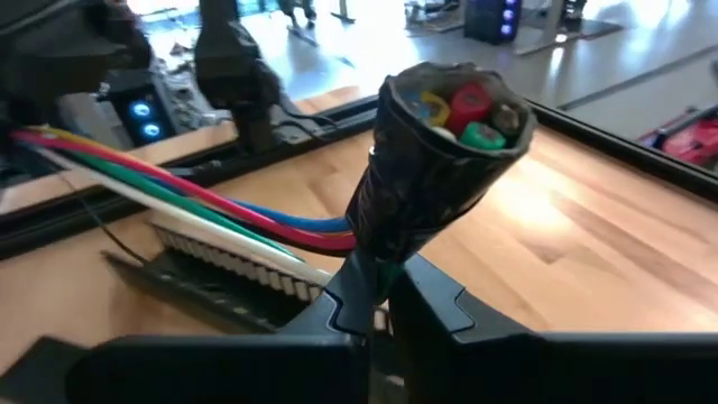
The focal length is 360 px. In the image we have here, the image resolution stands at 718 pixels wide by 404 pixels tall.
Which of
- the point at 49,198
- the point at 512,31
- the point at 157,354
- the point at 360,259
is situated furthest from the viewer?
the point at 512,31

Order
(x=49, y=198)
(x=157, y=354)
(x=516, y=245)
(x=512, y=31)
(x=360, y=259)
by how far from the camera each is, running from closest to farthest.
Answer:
(x=157, y=354), (x=360, y=259), (x=516, y=245), (x=49, y=198), (x=512, y=31)

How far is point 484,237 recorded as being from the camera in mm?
324

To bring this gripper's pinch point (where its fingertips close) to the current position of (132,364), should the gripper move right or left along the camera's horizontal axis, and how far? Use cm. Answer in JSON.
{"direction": "left", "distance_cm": 3.1}

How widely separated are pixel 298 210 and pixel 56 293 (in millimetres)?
246

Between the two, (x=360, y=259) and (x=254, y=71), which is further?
(x=254, y=71)

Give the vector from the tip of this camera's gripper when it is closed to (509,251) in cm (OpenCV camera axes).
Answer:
(12.1, 2.5, 20.1)

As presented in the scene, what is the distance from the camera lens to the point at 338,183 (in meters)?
0.451

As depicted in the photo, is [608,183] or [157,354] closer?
[157,354]

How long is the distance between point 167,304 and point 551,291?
1.073 ft

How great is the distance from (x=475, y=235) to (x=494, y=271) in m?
0.041

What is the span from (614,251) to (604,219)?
0.041 meters

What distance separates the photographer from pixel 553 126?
46.9cm

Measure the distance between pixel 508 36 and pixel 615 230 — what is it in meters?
3.103

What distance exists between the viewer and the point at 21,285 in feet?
1.155

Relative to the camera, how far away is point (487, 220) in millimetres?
341

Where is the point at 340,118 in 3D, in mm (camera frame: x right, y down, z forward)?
(-27, -130, 567)

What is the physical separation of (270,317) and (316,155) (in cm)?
26.8

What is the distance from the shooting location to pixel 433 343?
6.3 centimetres

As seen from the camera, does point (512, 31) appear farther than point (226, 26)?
Yes

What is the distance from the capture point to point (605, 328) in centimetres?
25.6

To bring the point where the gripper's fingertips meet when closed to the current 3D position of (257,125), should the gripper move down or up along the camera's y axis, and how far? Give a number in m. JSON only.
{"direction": "up", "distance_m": 0.121}

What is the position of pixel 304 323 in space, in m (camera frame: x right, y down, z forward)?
(-0.009, 0.020, 0.060)

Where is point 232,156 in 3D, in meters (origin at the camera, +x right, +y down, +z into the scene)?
(-0.176, -0.064, 0.512)

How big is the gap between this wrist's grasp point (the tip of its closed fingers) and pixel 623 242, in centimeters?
30.5

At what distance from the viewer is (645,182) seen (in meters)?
0.377

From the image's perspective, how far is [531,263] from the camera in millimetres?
300
